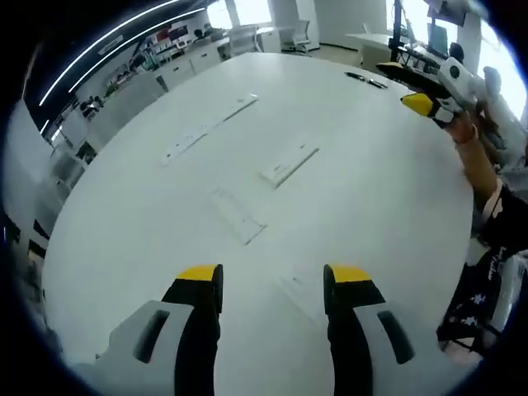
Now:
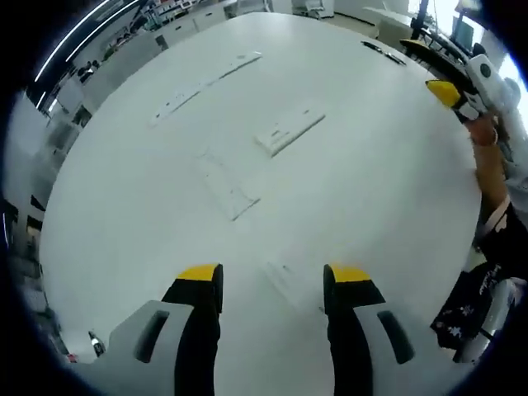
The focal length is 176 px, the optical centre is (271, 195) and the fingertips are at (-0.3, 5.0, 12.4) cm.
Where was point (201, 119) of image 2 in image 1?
[210, 159]
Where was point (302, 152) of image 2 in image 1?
[301, 181]
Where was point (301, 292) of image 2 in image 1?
[316, 303]
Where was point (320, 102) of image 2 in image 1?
[313, 135]
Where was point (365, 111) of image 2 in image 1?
[353, 139]
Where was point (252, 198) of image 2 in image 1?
[261, 224]
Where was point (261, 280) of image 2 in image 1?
[275, 293]
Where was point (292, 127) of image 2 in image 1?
[291, 161]
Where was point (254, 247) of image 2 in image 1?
[266, 264]
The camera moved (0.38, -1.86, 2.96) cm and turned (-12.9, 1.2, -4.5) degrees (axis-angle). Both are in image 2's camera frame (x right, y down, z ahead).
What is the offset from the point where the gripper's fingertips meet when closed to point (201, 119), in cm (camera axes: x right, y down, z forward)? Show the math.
Match in image 1: (210, 159)
Lens distortion: too large to triangulate
Depth by eye ≈ 25.9 cm
Right of the camera ≈ -11.7 cm
Down from the camera ≈ -12.9 cm
From the fingertips = (right, down, depth) - fingertips = (-11.7, -12.9, 25.9) - (-0.3, 5.0, 12.4) = (-11.4, -17.9, 13.5) cm
Would closing now pinch that exact spot? no
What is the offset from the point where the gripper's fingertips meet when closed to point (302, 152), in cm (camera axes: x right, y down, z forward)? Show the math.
Match in image 1: (301, 181)
Lens distortion: too large to triangulate
Depth by eye ≈ 21.5 cm
Right of the camera ≈ 3.9 cm
Down from the camera ≈ -5.5 cm
From the fingertips = (right, down, depth) - fingertips = (3.9, -5.5, 21.5) - (-0.3, 5.0, 12.4) = (4.2, -10.5, 9.1) cm
Would closing now pinch that exact spot? no
